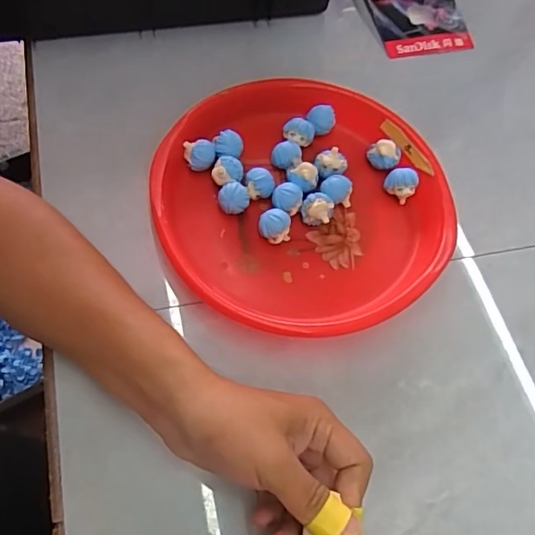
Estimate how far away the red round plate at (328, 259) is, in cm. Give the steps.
Opposite edges: (149, 207), (456, 209)
Physical size ~ 27.4 cm
Size in the image = sqrt((456 - 149)**2 + (209 - 207)**2) = 307 px
Focal length ~ 510 px
Depth = focal length * physical size / size in the image = 510 * 27.4 / 307 = 45.5 cm
